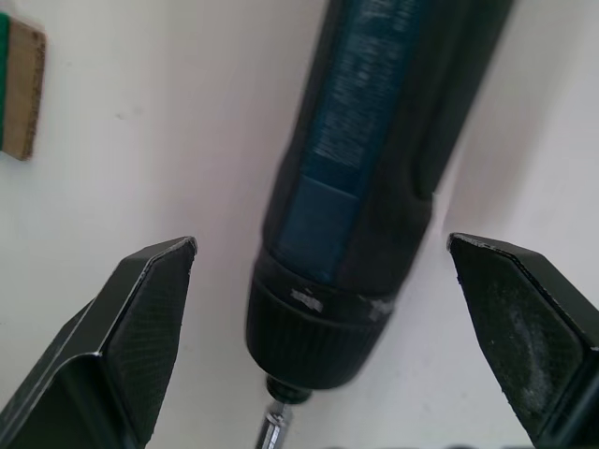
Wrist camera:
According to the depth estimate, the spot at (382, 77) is 7.4cm from the camera.
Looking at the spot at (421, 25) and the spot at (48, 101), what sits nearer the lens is the spot at (421, 25).
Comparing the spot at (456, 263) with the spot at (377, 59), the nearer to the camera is the spot at (377, 59).
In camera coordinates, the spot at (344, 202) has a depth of 8.1cm.
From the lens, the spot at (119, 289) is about 6.9cm away.
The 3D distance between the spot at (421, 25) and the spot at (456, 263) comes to 6.1cm.
